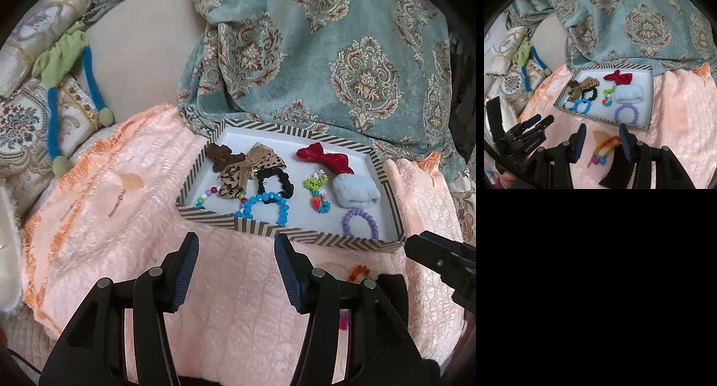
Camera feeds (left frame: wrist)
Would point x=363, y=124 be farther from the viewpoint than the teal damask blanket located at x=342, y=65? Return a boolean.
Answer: true
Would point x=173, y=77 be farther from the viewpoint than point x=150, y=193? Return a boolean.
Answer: true
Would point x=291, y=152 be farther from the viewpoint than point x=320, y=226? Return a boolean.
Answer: true
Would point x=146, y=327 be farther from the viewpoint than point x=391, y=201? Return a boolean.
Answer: false
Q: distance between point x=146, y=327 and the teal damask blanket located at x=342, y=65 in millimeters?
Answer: 512 millimetres
